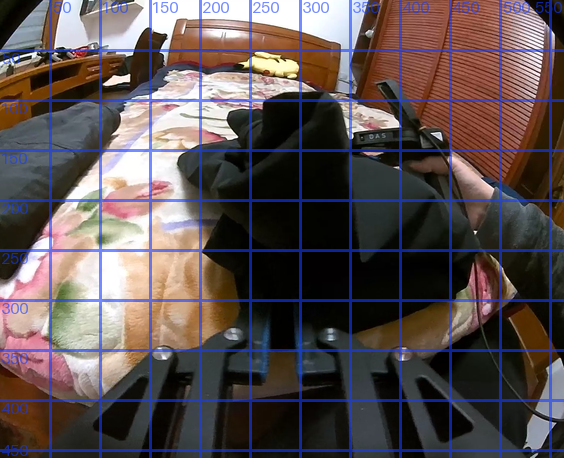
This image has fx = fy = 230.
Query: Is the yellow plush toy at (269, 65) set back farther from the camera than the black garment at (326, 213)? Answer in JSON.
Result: {"answer": true}
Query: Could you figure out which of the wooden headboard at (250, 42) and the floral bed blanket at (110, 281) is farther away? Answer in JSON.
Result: {"answer": "wooden headboard"}
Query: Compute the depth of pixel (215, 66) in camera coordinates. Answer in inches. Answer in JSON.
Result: {"answer_in": 52.8}
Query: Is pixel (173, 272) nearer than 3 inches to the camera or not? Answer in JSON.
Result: {"answer": false}
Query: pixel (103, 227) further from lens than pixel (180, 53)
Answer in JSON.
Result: {"answer": false}
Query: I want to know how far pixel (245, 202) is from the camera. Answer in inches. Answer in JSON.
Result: {"answer_in": 3.4}
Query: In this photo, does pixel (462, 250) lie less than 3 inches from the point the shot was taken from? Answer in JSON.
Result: {"answer": false}
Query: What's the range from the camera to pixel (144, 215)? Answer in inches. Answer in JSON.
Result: {"answer_in": 7.2}
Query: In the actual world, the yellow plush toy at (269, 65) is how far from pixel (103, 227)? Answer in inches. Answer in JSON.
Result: {"answer_in": 68.2}
